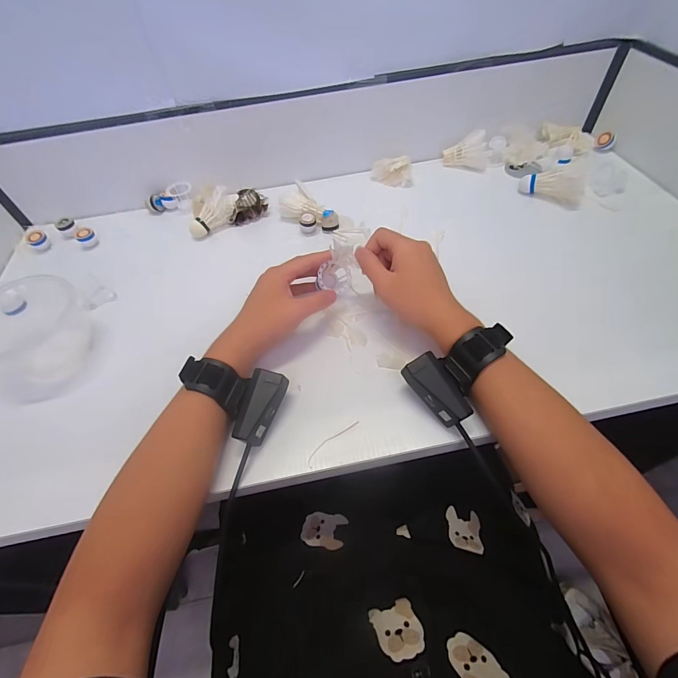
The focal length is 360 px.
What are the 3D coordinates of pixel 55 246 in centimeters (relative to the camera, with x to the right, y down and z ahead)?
(-44.3, -14.4, 56.1)

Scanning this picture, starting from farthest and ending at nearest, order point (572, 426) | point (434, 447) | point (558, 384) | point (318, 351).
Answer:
point (558, 384)
point (318, 351)
point (434, 447)
point (572, 426)

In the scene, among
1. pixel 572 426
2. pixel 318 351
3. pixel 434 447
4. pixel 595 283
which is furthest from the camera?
pixel 595 283

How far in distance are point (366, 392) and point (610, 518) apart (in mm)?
218

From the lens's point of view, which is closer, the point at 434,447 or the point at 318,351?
the point at 434,447

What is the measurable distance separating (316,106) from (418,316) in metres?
0.421

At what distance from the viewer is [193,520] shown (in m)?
0.298

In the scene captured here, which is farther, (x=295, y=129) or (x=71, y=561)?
(x=295, y=129)

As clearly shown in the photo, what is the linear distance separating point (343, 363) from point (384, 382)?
53 mm

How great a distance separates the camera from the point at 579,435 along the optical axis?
286mm

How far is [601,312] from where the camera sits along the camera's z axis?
585 millimetres

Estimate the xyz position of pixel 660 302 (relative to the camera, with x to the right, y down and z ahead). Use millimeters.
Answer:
(474, -54, 528)

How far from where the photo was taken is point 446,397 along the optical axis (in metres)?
0.332

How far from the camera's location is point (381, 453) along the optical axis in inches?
13.35

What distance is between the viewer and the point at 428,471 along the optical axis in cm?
45.1

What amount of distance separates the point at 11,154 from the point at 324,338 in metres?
0.557

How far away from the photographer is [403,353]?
1.316ft

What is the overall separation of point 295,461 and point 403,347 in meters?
0.169

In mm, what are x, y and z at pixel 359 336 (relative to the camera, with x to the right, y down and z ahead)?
(24, -3, 423)

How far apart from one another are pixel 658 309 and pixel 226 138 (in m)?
0.714

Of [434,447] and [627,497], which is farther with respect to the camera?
[434,447]

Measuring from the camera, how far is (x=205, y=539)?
1.801 feet

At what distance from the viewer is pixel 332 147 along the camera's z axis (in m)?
0.614
